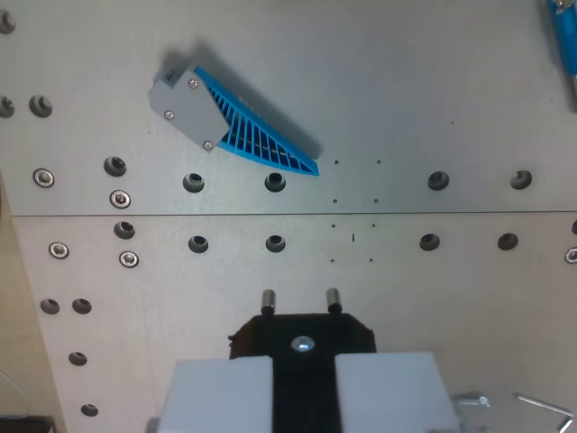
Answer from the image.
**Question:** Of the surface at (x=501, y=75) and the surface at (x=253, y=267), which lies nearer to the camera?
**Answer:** When the surface at (x=501, y=75) and the surface at (x=253, y=267) are compared by distance to the camera, the closer is the surface at (x=501, y=75).

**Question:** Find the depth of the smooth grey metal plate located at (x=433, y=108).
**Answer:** From the viewpoint of this photo, the smooth grey metal plate located at (x=433, y=108) is 44.5 cm away.

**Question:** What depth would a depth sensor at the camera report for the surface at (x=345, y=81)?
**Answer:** Measured from the camera, the surface at (x=345, y=81) is 43.3 cm away.

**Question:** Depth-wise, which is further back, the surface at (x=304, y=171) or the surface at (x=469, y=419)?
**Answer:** Between the surface at (x=304, y=171) and the surface at (x=469, y=419), the object deeper in the scene is the surface at (x=469, y=419).

